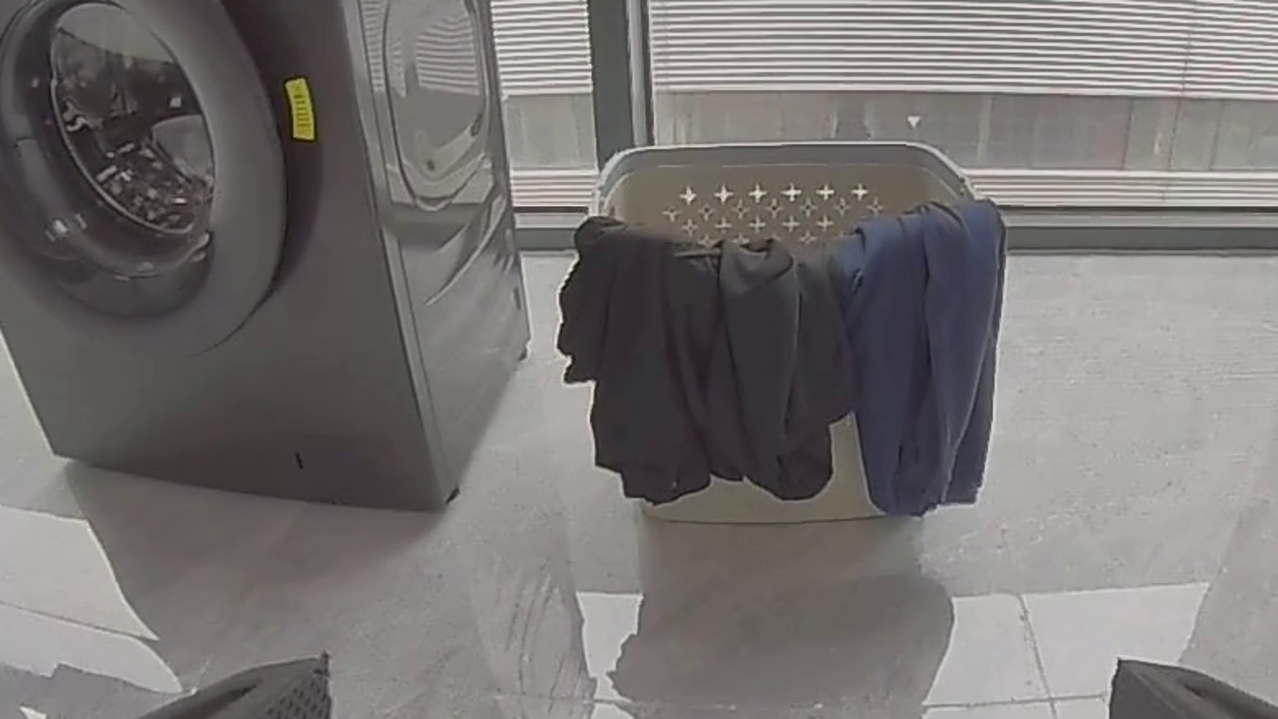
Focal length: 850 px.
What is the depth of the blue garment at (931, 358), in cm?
75.4
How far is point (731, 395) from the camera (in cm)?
75.0
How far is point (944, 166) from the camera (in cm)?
90.4
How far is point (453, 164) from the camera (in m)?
0.919
